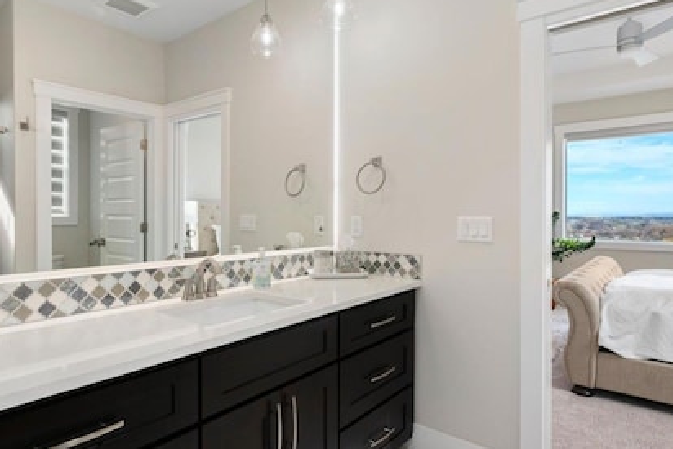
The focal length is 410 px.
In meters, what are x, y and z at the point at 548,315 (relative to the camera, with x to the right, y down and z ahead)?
(0.92, 0.39, 1.80)

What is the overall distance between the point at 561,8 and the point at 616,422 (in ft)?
7.72

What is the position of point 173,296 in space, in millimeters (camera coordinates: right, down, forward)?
(-655, 288, 1691)

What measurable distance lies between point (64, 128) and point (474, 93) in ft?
5.54

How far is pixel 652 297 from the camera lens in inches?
107

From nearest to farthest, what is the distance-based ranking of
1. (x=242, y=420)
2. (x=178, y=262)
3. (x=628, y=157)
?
1. (x=242, y=420)
2. (x=178, y=262)
3. (x=628, y=157)

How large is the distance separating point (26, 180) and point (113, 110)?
40 centimetres

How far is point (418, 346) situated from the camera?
7.13 ft

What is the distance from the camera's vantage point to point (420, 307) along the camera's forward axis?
2.16 m

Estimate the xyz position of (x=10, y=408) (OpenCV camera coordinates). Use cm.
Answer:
(-63, 36, 82)

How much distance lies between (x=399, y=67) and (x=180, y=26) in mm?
1093

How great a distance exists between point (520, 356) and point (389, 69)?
1.56 metres

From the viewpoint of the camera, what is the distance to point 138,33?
62.6 inches

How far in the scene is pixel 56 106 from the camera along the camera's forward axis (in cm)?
137

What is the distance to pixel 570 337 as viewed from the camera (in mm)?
2904

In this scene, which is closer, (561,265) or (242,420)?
(242,420)

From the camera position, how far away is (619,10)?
5.28ft

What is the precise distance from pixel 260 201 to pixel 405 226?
777mm

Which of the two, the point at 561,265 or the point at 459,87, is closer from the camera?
the point at 459,87

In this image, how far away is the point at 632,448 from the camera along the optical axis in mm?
2232

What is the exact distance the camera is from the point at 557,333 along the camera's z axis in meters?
4.12

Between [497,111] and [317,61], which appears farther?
[317,61]

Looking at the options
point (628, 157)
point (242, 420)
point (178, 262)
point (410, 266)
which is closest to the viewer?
point (242, 420)
